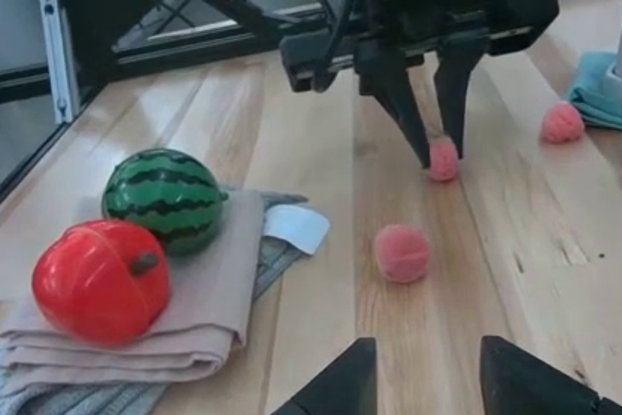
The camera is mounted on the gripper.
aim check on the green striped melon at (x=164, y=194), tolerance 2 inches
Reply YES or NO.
NO.
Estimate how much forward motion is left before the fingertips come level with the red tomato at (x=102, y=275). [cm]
Approximately 10 centimetres.
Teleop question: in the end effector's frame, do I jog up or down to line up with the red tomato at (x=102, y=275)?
Move the gripper down.
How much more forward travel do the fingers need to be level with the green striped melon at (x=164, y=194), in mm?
That'd be 152 millimetres.
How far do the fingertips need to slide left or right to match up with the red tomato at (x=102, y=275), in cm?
Something like 14 centimetres to the left.
